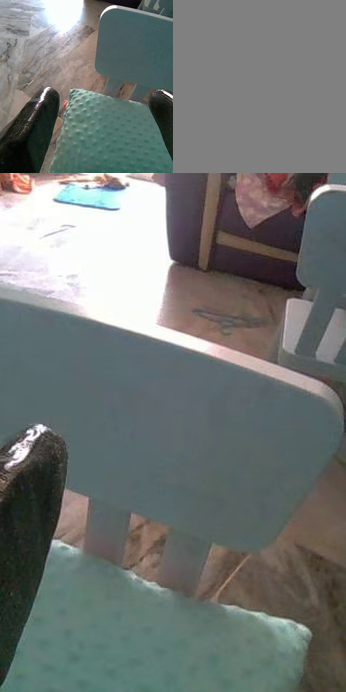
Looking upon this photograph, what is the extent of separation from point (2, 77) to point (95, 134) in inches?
33.93

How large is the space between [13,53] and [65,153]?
0.984 metres

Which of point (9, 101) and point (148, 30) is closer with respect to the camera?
point (148, 30)

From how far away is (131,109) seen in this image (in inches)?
15.87

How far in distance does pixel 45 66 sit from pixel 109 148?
86.6 cm

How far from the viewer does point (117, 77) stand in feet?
1.482

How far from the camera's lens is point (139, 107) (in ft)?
1.364

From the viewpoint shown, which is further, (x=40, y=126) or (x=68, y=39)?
(x=68, y=39)

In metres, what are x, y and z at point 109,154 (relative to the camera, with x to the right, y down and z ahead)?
(0.049, 0.147, 0.317)

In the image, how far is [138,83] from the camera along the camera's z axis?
1.488 ft

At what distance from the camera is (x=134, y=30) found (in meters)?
0.352

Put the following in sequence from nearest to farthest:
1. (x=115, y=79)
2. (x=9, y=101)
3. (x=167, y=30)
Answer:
(x=167, y=30) → (x=115, y=79) → (x=9, y=101)

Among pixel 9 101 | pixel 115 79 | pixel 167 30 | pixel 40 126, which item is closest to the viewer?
pixel 40 126

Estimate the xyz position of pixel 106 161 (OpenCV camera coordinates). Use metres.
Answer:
(0.043, 0.160, 0.309)

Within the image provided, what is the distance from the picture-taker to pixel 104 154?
0.316 meters

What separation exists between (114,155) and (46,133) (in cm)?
27.6

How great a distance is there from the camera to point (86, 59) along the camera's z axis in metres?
1.179

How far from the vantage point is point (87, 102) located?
403 millimetres

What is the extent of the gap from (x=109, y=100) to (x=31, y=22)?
4.066ft

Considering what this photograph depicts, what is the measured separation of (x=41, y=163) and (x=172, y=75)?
1.443 feet

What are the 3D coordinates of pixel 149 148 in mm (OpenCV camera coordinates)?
(145, 143, 327)

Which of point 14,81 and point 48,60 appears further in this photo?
point 48,60

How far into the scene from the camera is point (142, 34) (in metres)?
0.356
